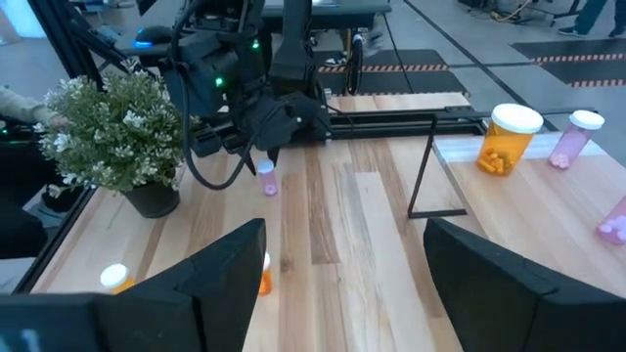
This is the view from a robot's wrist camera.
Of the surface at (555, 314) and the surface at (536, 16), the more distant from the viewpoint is the surface at (536, 16).
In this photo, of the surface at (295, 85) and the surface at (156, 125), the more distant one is the surface at (295, 85).
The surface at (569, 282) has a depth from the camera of 0.063m.
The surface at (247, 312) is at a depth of 0.087m.
